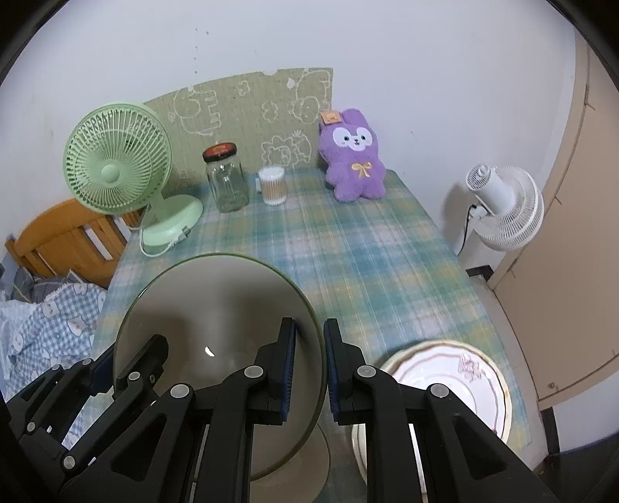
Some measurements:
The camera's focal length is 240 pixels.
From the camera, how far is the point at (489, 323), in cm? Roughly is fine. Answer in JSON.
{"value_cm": 30}
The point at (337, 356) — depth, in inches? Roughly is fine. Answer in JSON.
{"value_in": 3}
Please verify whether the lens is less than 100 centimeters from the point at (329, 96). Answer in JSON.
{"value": true}
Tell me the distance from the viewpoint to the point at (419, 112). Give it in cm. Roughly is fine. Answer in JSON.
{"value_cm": 49}
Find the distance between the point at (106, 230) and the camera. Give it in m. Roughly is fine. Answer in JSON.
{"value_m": 0.56}
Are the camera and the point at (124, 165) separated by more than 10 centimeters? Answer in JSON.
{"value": true}
